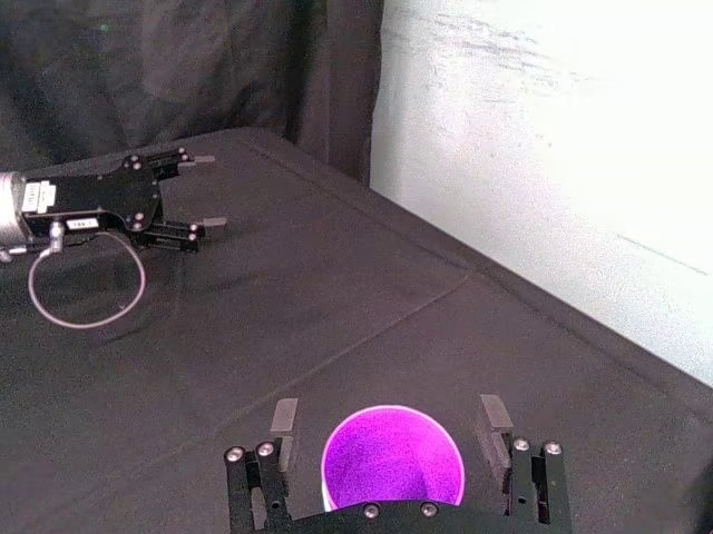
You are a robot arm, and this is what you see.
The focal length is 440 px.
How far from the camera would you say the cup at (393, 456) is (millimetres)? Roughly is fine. approx. 246 mm
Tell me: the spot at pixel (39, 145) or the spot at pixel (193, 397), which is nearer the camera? the spot at pixel (193, 397)
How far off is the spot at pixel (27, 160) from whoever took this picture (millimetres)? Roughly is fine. approx. 692 mm
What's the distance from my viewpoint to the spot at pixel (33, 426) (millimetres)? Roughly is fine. approx. 326 mm
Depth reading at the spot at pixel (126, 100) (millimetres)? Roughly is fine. approx. 711 mm
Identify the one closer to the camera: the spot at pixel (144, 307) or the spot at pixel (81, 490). the spot at pixel (81, 490)
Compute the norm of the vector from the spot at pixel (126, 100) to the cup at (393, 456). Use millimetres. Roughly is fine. approx. 726 mm
